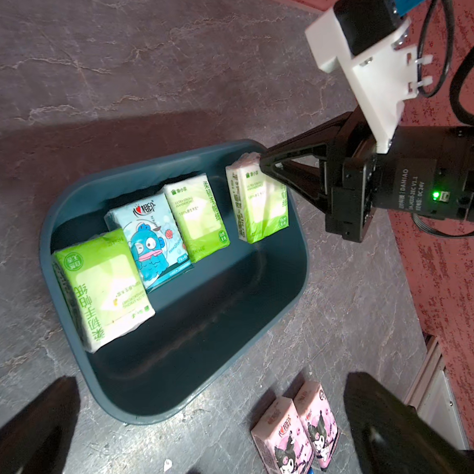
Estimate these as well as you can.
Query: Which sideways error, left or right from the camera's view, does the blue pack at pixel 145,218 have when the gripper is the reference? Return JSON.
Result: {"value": "left"}
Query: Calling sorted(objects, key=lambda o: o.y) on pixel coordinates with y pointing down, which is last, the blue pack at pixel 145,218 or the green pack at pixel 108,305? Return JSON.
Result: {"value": "the green pack"}
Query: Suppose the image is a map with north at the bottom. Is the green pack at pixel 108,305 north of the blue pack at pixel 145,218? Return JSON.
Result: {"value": "yes"}
